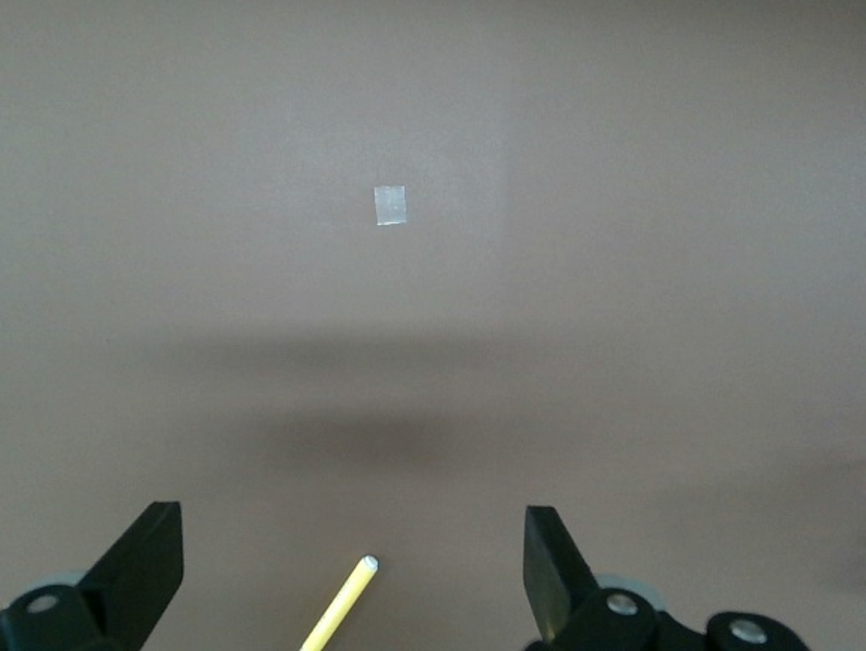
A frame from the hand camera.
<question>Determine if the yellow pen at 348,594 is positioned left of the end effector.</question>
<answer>yes</answer>
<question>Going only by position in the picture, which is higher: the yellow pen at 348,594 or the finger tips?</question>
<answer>the finger tips</answer>
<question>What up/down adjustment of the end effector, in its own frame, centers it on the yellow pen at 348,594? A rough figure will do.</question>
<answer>8in down</answer>
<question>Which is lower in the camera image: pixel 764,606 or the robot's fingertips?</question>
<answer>pixel 764,606</answer>
